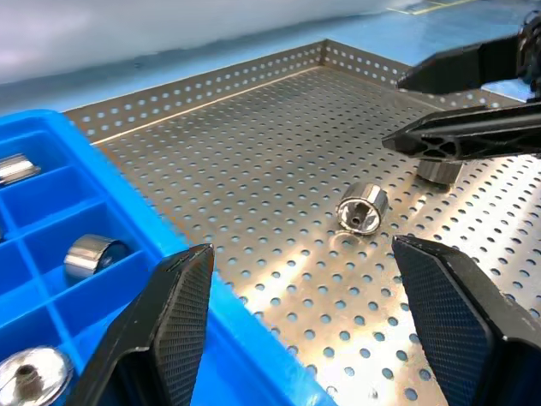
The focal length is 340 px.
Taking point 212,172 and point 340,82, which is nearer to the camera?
point 212,172

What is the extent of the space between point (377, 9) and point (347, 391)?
94.5cm

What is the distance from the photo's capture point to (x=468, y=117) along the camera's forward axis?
6.51 inches

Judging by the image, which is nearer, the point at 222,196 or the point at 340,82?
the point at 222,196

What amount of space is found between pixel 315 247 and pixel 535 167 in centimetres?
28.9

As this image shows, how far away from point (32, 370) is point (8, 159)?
0.543ft

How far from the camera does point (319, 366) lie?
8.13 inches

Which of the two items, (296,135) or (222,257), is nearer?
(222,257)

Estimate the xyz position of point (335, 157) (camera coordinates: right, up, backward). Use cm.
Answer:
(7.4, 5.2, -38.3)

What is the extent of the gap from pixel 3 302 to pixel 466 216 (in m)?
0.375

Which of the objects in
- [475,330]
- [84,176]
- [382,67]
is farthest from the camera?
[382,67]

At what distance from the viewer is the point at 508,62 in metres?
0.203

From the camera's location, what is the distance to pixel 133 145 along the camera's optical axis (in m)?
0.385

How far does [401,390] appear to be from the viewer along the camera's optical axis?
19.8cm

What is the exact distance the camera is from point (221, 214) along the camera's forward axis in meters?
0.302

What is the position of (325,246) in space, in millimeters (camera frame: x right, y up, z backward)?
(46, -36, -278)

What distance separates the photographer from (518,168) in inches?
14.61

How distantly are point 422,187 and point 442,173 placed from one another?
2.3 cm

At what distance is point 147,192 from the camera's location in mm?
325

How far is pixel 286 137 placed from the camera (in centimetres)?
41.5

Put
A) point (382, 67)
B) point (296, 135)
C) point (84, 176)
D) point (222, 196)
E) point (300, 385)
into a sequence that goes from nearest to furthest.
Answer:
point (300, 385) → point (84, 176) → point (222, 196) → point (296, 135) → point (382, 67)

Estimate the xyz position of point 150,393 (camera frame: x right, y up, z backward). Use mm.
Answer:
(-23, -37, -63)

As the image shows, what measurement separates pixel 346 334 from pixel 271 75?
0.430m
